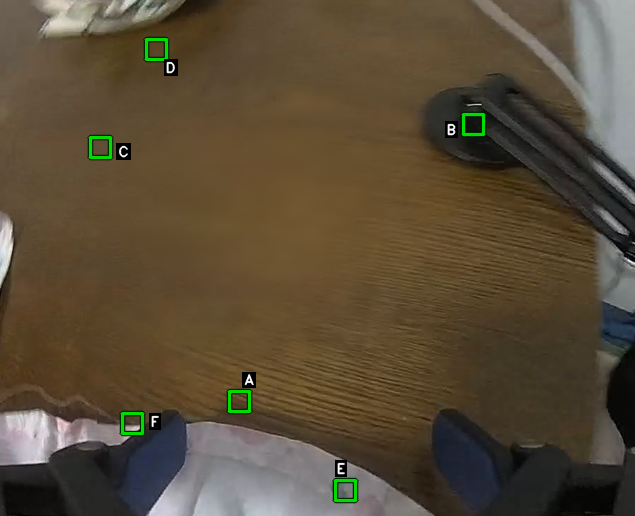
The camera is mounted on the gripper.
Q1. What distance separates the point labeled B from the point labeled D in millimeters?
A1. 208

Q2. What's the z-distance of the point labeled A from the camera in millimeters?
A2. 180

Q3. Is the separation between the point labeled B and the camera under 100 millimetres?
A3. no

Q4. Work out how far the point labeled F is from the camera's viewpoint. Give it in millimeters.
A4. 176

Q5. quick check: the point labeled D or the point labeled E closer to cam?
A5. point labeled E

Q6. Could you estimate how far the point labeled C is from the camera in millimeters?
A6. 263

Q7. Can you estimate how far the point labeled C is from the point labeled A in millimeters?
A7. 165

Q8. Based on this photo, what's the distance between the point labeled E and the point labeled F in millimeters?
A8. 81

